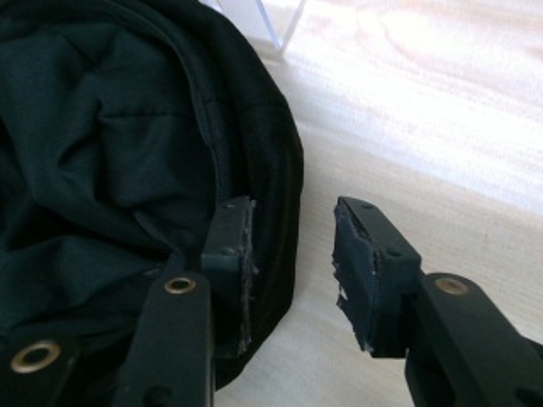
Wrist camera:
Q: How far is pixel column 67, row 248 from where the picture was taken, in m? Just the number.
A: 0.158
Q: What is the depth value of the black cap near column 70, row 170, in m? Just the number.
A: 0.142
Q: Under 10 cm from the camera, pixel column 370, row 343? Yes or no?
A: yes
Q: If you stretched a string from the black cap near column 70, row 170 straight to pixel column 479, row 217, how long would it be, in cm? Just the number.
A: 17.1
